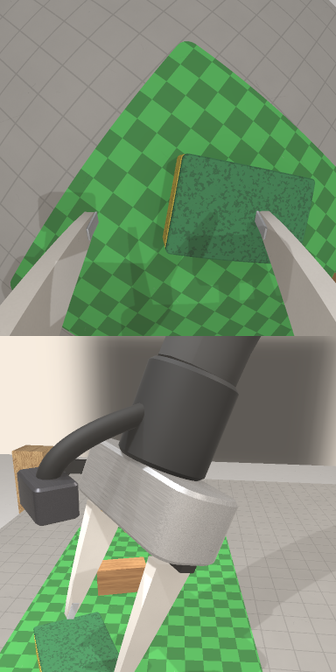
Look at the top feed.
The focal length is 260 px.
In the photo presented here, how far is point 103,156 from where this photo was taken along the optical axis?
19.9 centimetres

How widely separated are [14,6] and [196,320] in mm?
346

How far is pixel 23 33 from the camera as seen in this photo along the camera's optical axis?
19.1 centimetres

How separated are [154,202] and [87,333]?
142 millimetres

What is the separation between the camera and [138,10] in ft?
0.659

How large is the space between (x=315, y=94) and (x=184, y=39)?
0.135 metres

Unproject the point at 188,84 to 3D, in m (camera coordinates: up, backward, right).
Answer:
(0.067, -0.204, 0.017)

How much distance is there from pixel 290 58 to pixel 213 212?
0.165m

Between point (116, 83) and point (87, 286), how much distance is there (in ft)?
0.560

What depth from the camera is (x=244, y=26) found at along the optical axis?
21.0 cm

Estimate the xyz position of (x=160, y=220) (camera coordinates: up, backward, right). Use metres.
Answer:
(-0.042, -0.204, -0.006)

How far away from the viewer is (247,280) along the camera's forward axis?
213 mm

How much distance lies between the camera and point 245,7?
210mm

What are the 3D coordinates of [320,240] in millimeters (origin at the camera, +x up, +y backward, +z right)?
(-71, -219, 149)

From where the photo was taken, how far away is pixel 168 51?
0.204 meters

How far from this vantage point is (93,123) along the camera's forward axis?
200 mm

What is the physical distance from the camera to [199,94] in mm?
205
